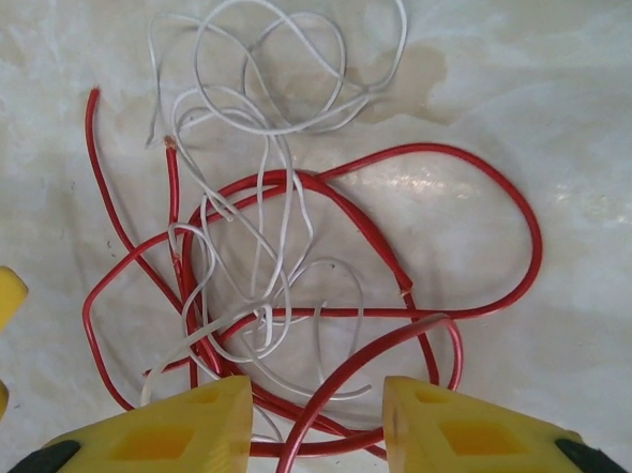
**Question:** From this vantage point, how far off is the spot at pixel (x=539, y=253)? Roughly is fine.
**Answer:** About 0.14 meters.

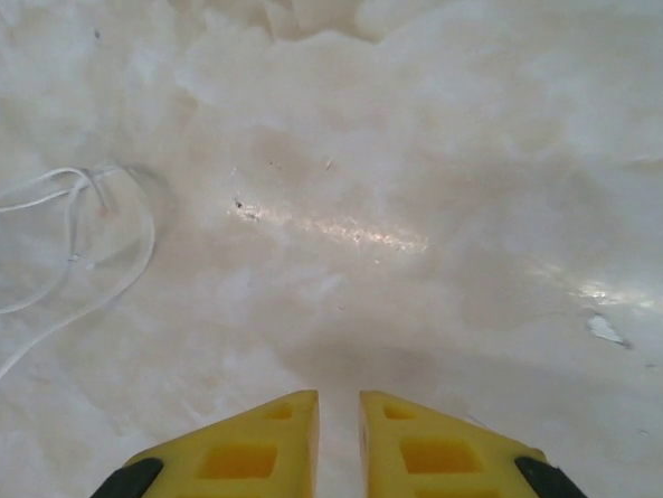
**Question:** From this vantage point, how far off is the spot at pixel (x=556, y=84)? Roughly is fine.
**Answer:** About 0.12 meters.

